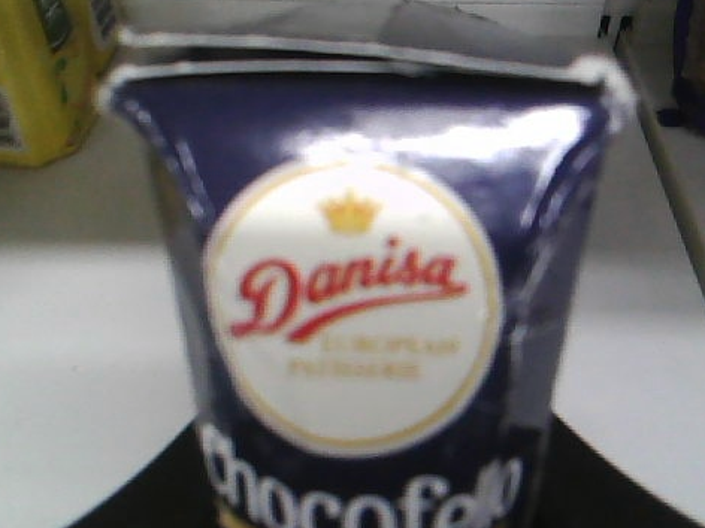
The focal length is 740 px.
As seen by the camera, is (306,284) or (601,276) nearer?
(306,284)

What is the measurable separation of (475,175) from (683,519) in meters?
0.040

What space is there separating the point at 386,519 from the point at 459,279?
0.072 ft

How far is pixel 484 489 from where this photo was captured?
0.226 ft

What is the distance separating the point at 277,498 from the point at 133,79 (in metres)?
0.040

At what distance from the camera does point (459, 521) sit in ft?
0.224

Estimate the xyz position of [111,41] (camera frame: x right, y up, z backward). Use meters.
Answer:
(-0.121, 0.112, -0.368)

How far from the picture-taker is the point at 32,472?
0.768 feet

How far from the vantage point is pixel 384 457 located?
0.212 ft

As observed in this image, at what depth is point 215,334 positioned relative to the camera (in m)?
0.066

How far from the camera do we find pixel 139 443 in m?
0.239

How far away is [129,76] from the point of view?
6.8 cm

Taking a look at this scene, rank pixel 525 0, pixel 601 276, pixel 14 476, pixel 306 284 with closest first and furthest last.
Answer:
pixel 306 284
pixel 14 476
pixel 601 276
pixel 525 0

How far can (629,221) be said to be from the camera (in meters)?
0.300

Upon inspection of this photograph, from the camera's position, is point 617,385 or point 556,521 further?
point 617,385

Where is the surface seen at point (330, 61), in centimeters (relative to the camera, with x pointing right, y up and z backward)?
(-0.2, 1.9, -6.7)

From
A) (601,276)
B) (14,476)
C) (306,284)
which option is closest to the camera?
(306,284)

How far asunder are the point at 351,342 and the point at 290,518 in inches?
0.69

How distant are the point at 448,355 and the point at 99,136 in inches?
12.54

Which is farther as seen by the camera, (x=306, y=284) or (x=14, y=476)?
(x=14, y=476)

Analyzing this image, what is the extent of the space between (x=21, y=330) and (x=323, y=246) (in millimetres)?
243

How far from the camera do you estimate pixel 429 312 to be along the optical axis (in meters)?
0.063

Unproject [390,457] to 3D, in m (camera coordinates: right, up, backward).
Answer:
(0.003, -0.017, -0.065)
